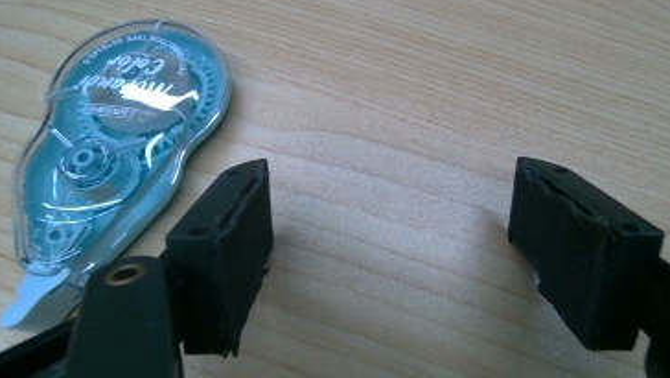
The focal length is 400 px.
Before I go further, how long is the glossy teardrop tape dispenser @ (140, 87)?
About 80 millimetres.
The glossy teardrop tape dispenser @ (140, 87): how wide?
About 41 millimetres.
